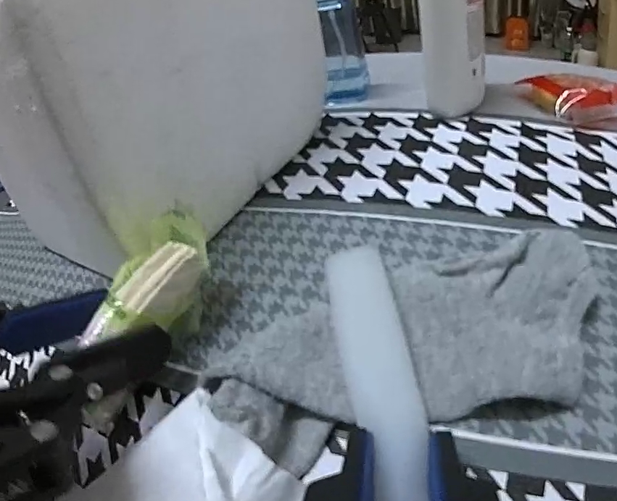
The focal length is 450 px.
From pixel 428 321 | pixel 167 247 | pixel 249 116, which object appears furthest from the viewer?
pixel 249 116

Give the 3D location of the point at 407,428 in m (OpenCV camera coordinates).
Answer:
(0.028, 0.051, 0.118)

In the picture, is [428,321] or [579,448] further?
[428,321]

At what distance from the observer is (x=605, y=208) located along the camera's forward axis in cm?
18.7

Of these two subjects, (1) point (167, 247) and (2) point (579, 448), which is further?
(1) point (167, 247)

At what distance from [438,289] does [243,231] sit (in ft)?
0.383

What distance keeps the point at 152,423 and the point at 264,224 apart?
0.118 meters

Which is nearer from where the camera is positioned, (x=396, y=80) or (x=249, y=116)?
(x=249, y=116)

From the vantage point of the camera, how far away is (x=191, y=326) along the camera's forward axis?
0.185m

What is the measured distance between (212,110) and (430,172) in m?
0.121

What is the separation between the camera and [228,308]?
193mm

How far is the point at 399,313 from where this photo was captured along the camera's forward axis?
0.153 metres

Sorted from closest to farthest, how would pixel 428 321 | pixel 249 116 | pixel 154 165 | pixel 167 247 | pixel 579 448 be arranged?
pixel 579 448
pixel 428 321
pixel 167 247
pixel 154 165
pixel 249 116

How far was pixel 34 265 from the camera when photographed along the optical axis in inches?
11.28

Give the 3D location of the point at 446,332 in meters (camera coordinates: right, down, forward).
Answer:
(0.047, 0.028, 0.144)

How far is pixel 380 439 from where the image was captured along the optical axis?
11.8 cm

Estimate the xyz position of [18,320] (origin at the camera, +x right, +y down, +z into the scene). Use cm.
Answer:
(-11.9, 2.1, 15.1)

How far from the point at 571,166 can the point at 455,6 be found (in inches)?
4.86

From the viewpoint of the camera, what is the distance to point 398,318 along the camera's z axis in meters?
0.150

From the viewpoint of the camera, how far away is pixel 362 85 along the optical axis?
347 mm

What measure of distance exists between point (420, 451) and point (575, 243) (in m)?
0.100

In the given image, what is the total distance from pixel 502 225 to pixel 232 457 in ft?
0.504

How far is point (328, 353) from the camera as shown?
15.0 cm
